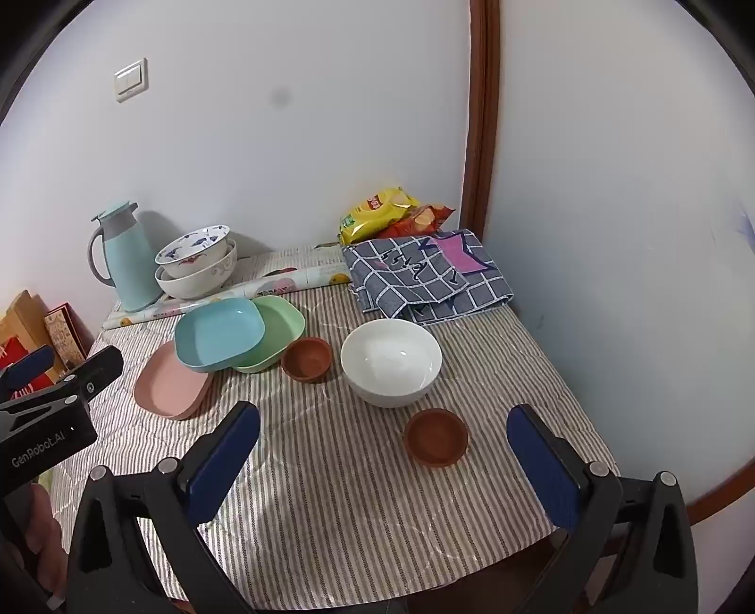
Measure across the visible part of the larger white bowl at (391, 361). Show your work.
Real span ~ 12.1 cm
Edges: (341, 363), (441, 363)
Span in the image = 441 - 341 = 100 px
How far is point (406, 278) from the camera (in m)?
0.498
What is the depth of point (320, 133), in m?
0.530
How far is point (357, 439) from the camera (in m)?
0.326
